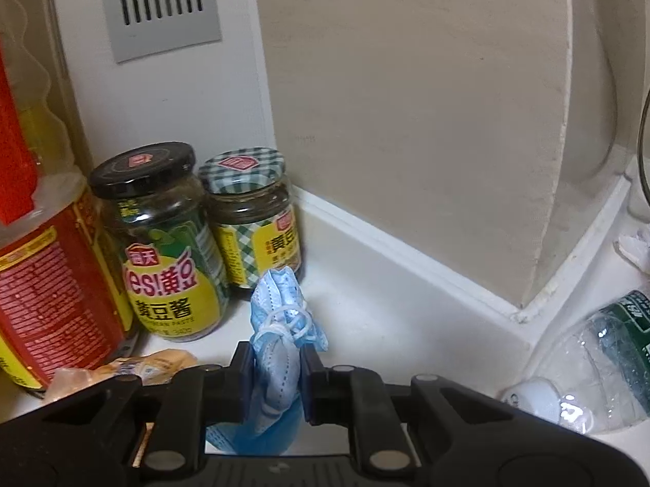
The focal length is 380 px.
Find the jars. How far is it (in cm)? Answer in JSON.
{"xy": [164, 240], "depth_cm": 21.4}
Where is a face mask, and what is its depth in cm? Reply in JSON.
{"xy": [276, 343], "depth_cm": 14.7}
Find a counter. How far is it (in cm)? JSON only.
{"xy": [390, 303], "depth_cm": 23.8}
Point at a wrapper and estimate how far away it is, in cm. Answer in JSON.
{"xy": [154, 363], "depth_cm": 17.6}
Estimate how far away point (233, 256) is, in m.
0.266
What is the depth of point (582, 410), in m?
0.159
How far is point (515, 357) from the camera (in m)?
0.162
